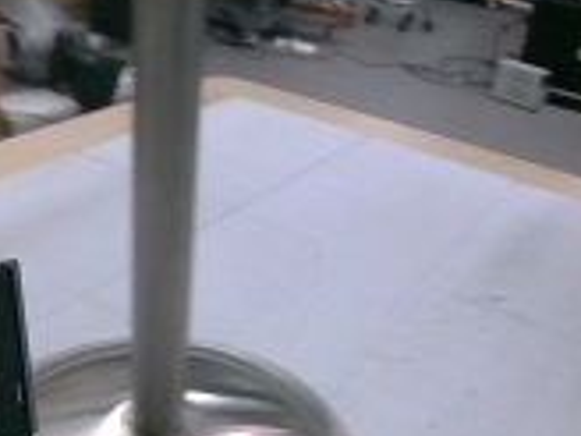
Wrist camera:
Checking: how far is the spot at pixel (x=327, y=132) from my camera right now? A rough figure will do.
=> around 63 centimetres
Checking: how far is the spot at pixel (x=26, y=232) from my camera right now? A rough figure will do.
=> around 44 centimetres
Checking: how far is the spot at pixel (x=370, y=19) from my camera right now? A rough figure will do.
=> around 434 centimetres
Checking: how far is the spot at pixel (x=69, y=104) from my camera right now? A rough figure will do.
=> around 238 centimetres
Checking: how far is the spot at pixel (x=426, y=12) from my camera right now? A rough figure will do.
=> around 470 centimetres
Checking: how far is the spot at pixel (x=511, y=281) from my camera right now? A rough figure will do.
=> around 44 centimetres
